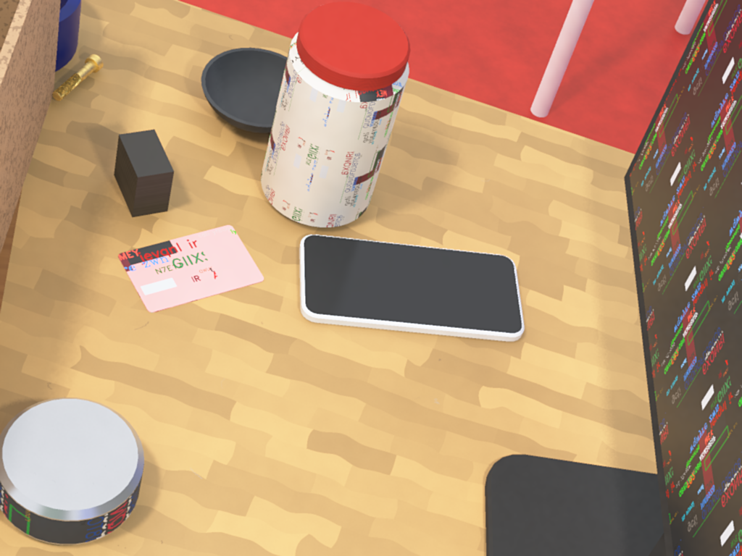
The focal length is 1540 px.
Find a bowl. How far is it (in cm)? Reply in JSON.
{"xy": [245, 87], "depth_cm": 116.8}
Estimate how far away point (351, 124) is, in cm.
101.3
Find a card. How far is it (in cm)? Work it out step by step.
Position in the image: (190, 268)
Opposite edges: (132, 284), (247, 251)
Apparent size = √((247 - 132)² + (284 - 251)²) = 120 px
True size ≈ 8.5 cm
Depth = focal length · true size / apparent size = 1540 · 8.5 / 120 = 109.1 cm
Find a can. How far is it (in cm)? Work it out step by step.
Position in the image: (69, 470)
Opposite edges: (72, 397), (72, 544)
Apparent size = 544 - 397 = 147 px
True size ≈ 8.7 cm
Depth = focal length · true size / apparent size = 1540 · 8.7 / 147 = 91.1 cm
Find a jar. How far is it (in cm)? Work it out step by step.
Position in the image: (335, 114)
Opposite edges: (278, 100), (391, 128)
Apparent size = √((391 - 278)² + (128 - 100)²) = 116 px
True size ≈ 7.9 cm
Depth = focal length · true size / apparent size = 1540 · 7.9 / 116 = 104.9 cm
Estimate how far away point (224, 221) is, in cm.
108.0
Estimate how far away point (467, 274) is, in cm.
108.4
